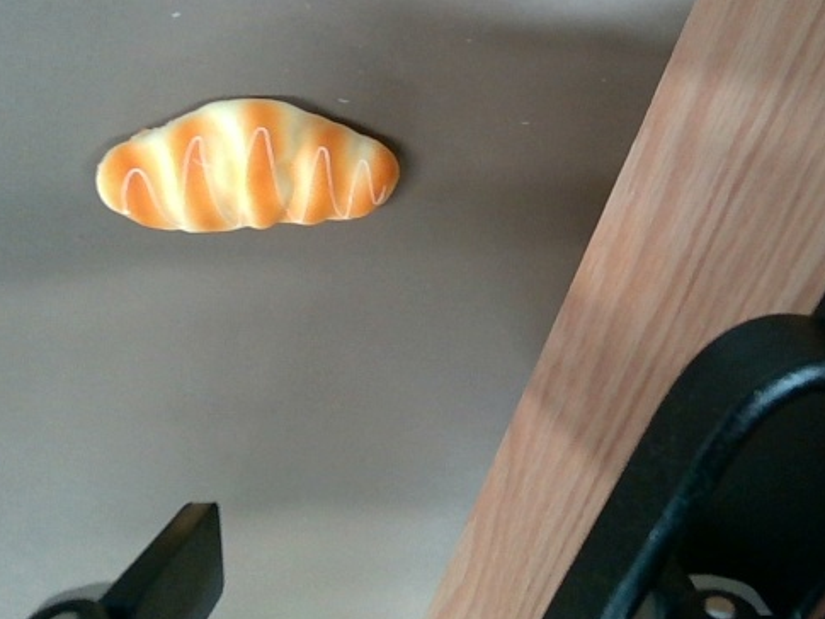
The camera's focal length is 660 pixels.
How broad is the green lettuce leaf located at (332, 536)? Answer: I can't spot any green lettuce leaf.
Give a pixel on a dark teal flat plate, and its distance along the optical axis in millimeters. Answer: No dark teal flat plate in view, so I can't say.
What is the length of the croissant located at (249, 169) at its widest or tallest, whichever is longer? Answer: Around 135 mm long.
